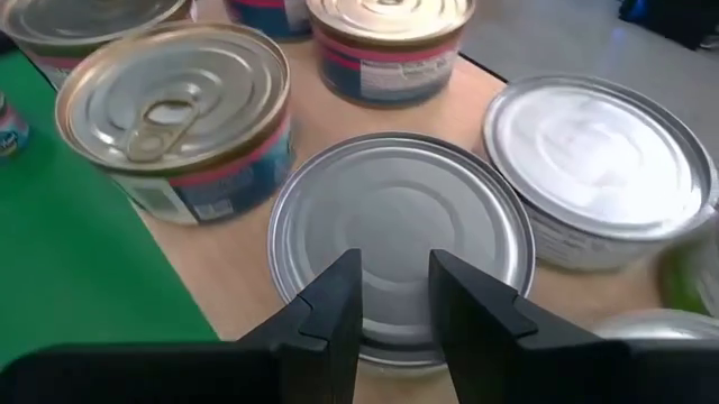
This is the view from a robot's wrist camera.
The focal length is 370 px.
the silver-lidded tin at 400,219 distance from viewpoint: 0.113m
the surface at 171,198-the surface at 154,278 closer to camera: the surface at 171,198
farther one between the surface at 637,354 and the surface at 667,19: the surface at 667,19
shallower of the surface at 479,302 and the surface at 258,178: the surface at 479,302
distance from camera to the surface at 519,70: 1.734m
measured distance the surface at 519,70 to the silver-lidded tin at 400,219: 1.887m
